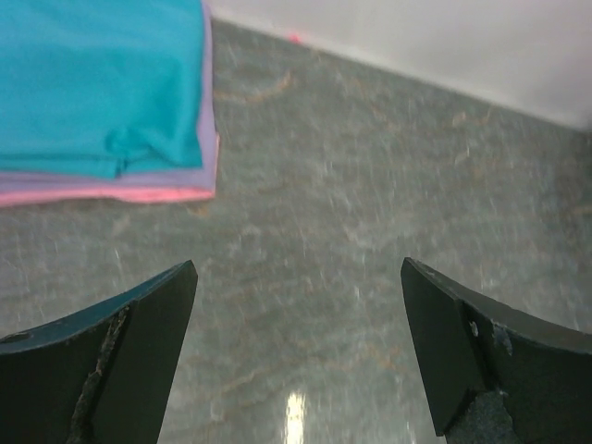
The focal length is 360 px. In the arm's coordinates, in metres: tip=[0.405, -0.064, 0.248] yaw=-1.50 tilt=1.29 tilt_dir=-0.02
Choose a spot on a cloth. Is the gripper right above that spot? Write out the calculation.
Cloth: at (102, 92)
Spot straight below the gripper: (228, 329)
Gap right in the image ~ -0.139 m
Gap up in the image ~ 0.197 m
Image right, in the arm's axes = (cos(yaw), sin(yaw)) = (cos(-1.50), sin(-1.50)) = (0.071, -0.997)
Image up, in the arm's axes = (-sin(yaw), cos(yaw)) = (0.997, 0.071)
Move = gap right * image right + gap up * image up = -0.139 * (0.071, -0.997) + 0.197 * (0.997, 0.071) = (0.187, 0.153) m
Goal = tip + move = (0.405, -0.064) + (0.187, 0.153) = (0.592, 0.089) m
Length of the move = sqrt(0.187**2 + 0.153**2) = 0.242 m
Lined up (within 0.02 m)? 0.242 >= 0.02, so no
